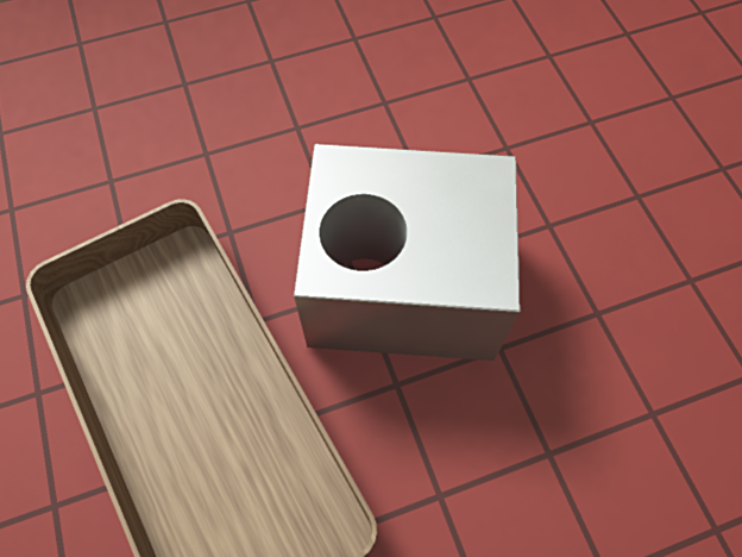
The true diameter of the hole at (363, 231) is 32 millimetres.
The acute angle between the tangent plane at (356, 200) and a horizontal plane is 89°.
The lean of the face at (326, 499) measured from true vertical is 90°.
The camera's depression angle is 65°.
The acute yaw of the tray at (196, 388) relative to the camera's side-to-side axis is 59°.
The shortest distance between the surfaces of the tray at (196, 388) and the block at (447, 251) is 11 millimetres.
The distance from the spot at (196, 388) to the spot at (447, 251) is 116 millimetres.
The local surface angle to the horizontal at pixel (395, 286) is 0°.
